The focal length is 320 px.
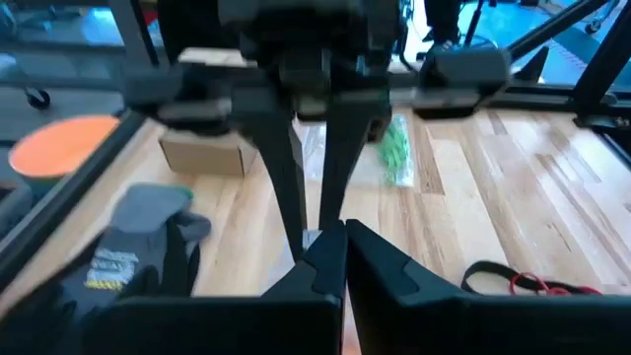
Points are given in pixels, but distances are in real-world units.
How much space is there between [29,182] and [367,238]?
60.5cm

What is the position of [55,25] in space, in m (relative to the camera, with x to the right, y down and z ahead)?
(-2.470, -1.463, 2.981)

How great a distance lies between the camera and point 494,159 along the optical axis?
18.16 inches

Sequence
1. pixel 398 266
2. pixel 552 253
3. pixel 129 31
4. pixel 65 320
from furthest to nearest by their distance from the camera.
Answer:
pixel 129 31 → pixel 552 253 → pixel 65 320 → pixel 398 266

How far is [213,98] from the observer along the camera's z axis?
170 millimetres

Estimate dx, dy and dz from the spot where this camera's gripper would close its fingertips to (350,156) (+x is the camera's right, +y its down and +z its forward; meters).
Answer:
(0.006, -0.031, 0.045)

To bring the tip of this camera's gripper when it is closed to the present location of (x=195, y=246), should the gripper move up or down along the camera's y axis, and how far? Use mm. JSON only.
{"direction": "down", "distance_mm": 50}

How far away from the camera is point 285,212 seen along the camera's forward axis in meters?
0.155

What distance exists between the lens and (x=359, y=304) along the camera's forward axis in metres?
0.083

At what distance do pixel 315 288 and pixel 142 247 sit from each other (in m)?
0.321

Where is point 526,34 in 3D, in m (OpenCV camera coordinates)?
(0.325, -0.227, 0.491)

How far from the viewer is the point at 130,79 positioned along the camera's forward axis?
151 millimetres

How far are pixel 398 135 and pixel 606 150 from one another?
0.326m

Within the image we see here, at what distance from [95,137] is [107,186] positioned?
22.4 centimetres

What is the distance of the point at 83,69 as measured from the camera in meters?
1.687

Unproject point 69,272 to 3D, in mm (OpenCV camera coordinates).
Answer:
(-232, 86, 295)

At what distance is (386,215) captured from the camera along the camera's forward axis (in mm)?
381

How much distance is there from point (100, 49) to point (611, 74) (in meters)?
2.075

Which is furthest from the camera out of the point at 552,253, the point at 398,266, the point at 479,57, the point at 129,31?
the point at 129,31

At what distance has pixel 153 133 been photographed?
0.488m

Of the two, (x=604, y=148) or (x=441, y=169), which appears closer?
(x=441, y=169)

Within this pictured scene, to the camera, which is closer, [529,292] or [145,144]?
[529,292]

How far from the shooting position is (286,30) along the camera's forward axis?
0.429 ft

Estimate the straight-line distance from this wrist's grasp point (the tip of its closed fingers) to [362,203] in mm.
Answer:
287

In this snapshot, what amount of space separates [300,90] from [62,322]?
27.9cm

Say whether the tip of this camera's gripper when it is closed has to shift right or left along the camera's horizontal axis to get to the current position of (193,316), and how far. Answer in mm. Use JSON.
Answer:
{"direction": "left", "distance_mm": 23}

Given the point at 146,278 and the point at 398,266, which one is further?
the point at 146,278
